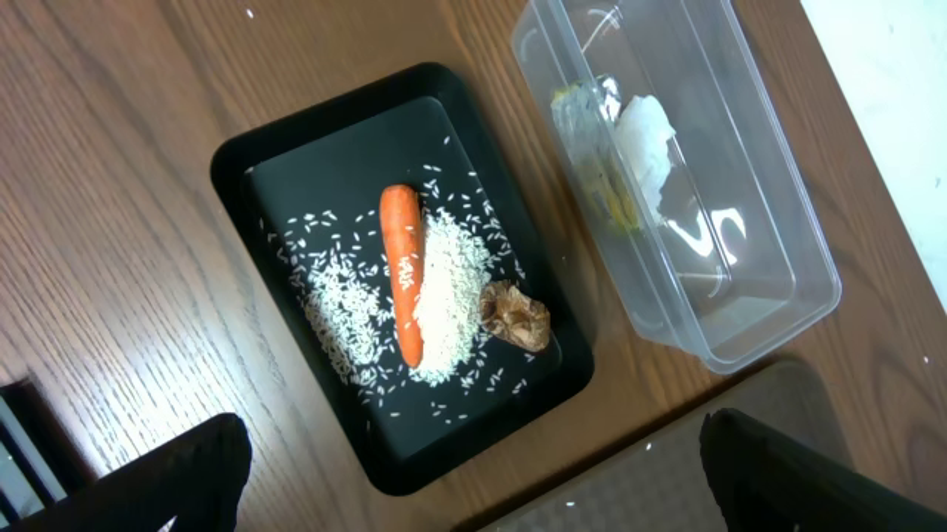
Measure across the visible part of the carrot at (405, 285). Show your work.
Real size ≈ 13.7 cm
Endpoints: (397, 185), (412, 366)
Size in the image = sqrt((412 - 397)^2 + (366 - 185)^2) = 182 px
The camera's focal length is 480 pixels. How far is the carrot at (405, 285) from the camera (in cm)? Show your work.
Depth = focal length * real size / size in the image = 480 * 13.7 / 182 = 36.1 cm
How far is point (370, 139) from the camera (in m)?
0.374
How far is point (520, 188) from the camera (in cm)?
40.5
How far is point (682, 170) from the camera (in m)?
0.439
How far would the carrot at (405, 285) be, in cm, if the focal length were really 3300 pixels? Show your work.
Depth = focal length * real size / size in the image = 3300 * 13.7 / 182 = 248.4 cm
